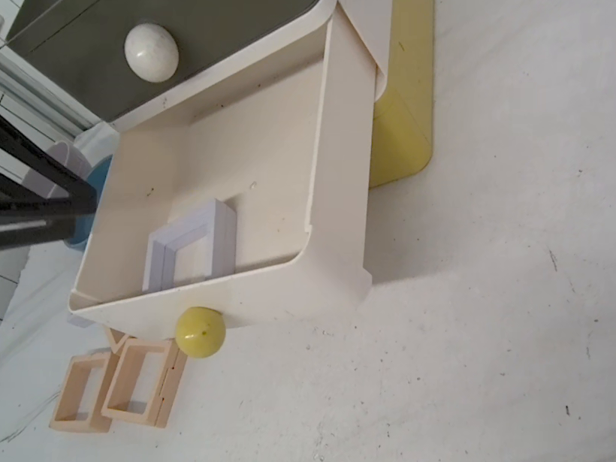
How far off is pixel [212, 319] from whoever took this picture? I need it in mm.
Approximately 299 mm.
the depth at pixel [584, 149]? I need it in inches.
Approximately 12.4 in.
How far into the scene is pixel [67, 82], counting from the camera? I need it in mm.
It's 368 mm away.
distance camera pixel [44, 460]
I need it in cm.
About 51.4 cm from the camera.
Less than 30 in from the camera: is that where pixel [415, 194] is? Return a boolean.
True
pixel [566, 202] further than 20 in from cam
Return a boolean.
False
